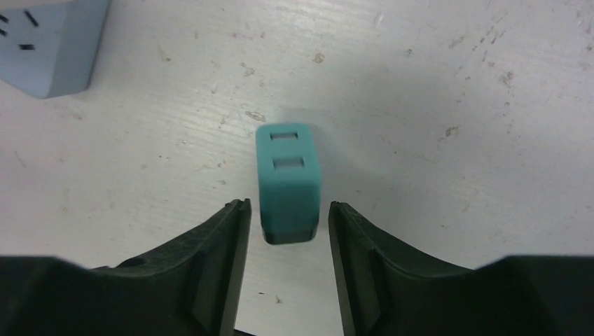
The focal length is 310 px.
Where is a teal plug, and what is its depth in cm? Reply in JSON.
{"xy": [289, 171], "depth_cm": 12.5}
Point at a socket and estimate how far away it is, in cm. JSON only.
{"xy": [50, 33], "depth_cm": 14.2}
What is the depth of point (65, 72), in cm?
15.4
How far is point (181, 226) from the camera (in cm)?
19.7
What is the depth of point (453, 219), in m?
0.172
